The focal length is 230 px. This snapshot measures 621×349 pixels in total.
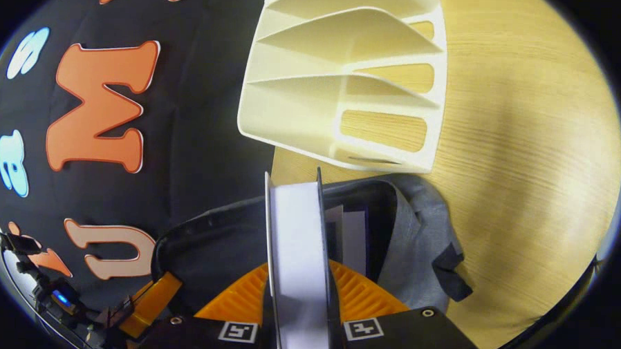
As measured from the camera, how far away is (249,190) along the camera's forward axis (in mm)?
672

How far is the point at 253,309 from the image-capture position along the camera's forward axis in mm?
81

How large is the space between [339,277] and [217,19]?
691mm

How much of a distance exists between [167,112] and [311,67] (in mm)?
373

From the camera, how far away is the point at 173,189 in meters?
0.519

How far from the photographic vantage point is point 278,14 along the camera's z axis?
28.6 centimetres

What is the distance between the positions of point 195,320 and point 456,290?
0.273 metres

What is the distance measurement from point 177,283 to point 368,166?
10.15 inches

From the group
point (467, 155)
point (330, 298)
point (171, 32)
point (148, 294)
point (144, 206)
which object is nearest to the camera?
point (330, 298)

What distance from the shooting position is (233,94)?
1.785ft

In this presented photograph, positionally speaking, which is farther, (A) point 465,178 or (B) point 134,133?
(B) point 134,133

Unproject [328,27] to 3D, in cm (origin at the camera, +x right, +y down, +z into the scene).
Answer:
(2.8, -21.0, 22.0)

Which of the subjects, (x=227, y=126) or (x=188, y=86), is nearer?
(x=188, y=86)

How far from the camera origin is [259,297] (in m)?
0.093

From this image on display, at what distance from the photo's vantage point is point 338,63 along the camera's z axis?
37.2 centimetres

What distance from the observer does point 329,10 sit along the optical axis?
26.6 centimetres

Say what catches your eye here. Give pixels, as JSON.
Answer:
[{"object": "schoolbag", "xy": [422, 237]}]

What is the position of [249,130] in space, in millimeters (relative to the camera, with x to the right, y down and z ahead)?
(-96, -80, 334)
